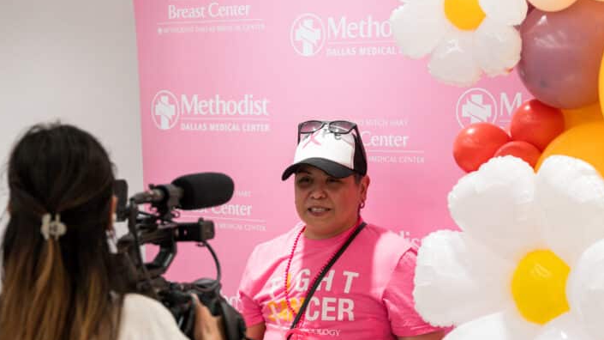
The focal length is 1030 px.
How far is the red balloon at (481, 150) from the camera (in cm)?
235.2
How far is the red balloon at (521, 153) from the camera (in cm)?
222.1
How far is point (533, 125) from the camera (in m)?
2.213
